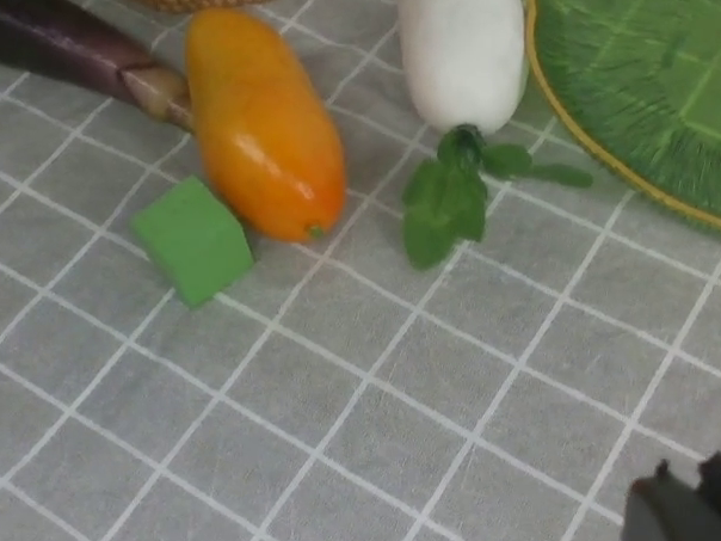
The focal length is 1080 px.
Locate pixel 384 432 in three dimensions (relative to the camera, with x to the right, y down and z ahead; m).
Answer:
(0.010, 0.065, 0.432)

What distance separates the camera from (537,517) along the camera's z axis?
16.25 inches

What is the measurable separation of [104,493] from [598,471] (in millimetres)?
192

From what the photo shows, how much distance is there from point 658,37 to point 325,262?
0.210 metres

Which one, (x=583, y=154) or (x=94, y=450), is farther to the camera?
(x=583, y=154)

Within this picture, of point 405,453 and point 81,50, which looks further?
point 81,50

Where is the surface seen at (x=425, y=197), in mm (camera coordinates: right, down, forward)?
(28, -32, 477)

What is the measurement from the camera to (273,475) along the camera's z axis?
421 millimetres

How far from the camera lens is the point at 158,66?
0.515 m

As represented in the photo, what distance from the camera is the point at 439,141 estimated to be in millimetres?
517

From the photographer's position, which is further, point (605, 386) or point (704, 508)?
point (605, 386)

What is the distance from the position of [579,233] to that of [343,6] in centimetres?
18.0

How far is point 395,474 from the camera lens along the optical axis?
0.422 m

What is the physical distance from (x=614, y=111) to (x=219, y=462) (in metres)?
0.252

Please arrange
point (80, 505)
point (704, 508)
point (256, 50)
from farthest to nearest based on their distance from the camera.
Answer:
point (256, 50) > point (80, 505) > point (704, 508)

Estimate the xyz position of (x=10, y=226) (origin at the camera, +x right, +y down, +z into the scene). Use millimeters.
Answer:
(-162, -21, 490)

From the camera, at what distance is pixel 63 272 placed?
47.5 centimetres

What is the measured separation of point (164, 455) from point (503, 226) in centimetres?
18.1

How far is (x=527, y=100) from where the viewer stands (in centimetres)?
53.0

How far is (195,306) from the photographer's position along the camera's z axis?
461 millimetres

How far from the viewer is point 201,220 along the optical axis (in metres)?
0.443

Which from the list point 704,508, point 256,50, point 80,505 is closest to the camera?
point 704,508
